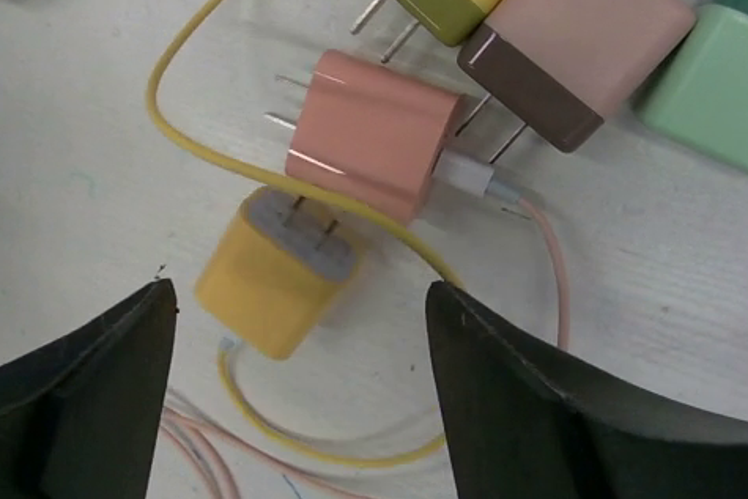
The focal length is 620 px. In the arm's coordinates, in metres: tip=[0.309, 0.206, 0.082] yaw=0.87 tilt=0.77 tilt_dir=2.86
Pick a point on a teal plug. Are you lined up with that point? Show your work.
Teal plug: at (722, 101)
Spot straight below the gripper: (376, 238)
Offset right in the image ≈ 0.092 m
Offset up in the image ≈ 0.046 m
Image right, in the arm's axes = (cos(yaw), sin(yaw)) = (cos(0.87), sin(0.87)) = (0.645, 0.764)
Image up, in the arm's axes = (-sin(yaw), cos(yaw)) = (-0.764, 0.645)
Move = offset right * image right + offset up * image up = 0.092 * (0.645, 0.764) + 0.046 * (-0.764, 0.645) = (0.024, 0.100) m
Target = tip + move = (0.309, 0.206) + (0.024, 0.100) = (0.333, 0.306) m
Length of the move = sqrt(0.024^2 + 0.100^2) = 0.103 m
Lined up (within 0.02 m)? 0.103 >= 0.02, so no
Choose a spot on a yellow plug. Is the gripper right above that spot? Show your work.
Yellow plug: at (284, 260)
Spot straight below the gripper: (376, 238)
Offset right in the image ≈ -0.022 m
Offset up in the image ≈ -0.003 m
Image right, in the arm's axes = (cos(yaw), sin(yaw)) = (cos(0.87), sin(0.87)) = (0.645, 0.764)
Image up, in the arm's axes = (-sin(yaw), cos(yaw)) = (-0.764, 0.645)
Move = offset right * image right + offset up * image up = -0.022 * (0.645, 0.764) + (-0.003) * (-0.764, 0.645) = (-0.012, -0.019) m
Target = tip + move = (0.309, 0.206) + (-0.012, -0.019) = (0.297, 0.187) m
Length of the move = sqrt((-0.012)^2 + (-0.019)^2) = 0.022 m
Lined up (within 0.02 m)? 0.022 >= 0.02, so no
